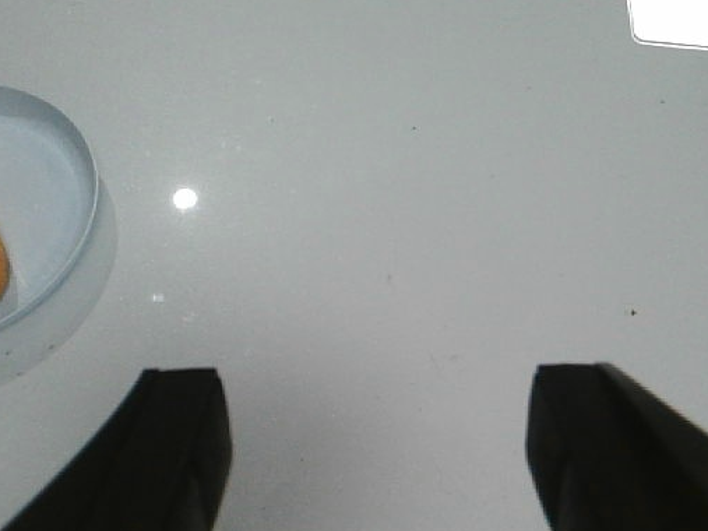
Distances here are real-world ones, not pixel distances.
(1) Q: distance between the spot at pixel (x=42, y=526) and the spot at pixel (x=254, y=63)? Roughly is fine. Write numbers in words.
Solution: Four hundred fifty-two millimetres.
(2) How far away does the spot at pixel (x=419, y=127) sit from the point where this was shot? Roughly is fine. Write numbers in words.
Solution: Four hundred seventy-five millimetres.
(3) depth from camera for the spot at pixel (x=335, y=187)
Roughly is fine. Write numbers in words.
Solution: Four hundred fifty millimetres.
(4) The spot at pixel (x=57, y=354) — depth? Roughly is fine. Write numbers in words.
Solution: Three hundred ninety-five millimetres.
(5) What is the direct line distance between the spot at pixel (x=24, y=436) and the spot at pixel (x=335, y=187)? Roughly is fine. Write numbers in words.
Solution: Two hundred twenty-eight millimetres.
